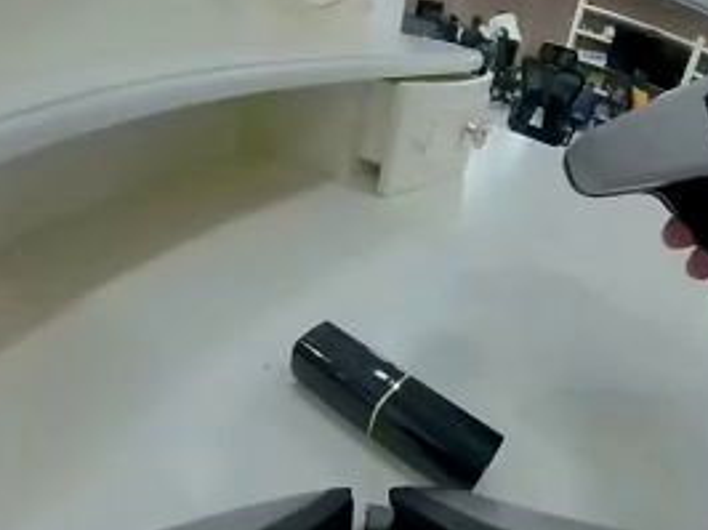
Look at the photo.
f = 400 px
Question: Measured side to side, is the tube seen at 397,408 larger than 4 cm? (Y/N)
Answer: N

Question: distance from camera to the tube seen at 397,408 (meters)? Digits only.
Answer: 0.122

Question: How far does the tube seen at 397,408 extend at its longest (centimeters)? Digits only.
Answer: 7.3

